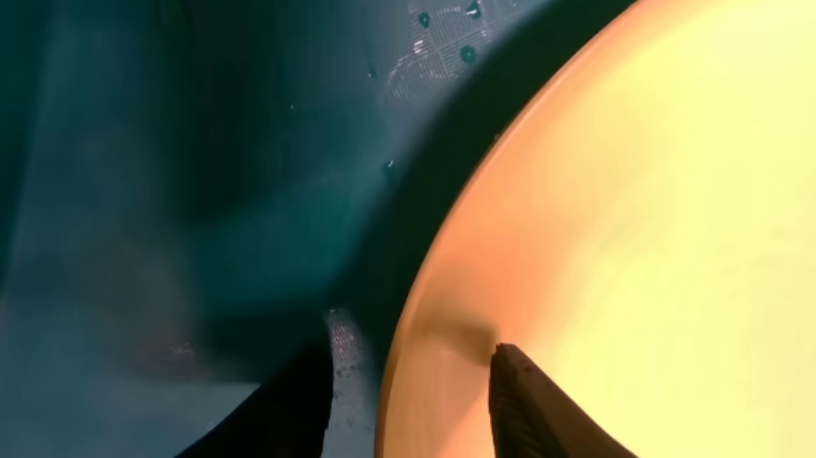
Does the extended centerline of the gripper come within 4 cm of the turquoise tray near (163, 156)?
No.

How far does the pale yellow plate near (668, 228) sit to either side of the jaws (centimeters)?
Just about 5.7 cm to the right.

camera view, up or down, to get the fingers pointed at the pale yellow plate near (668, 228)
Up.

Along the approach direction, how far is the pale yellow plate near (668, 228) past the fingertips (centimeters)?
The pale yellow plate near (668, 228): 1.8 cm.

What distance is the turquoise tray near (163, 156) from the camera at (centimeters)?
7.9 cm.

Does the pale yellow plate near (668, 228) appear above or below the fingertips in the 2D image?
In the 2D image, the pale yellow plate near (668, 228) is above the fingertips.

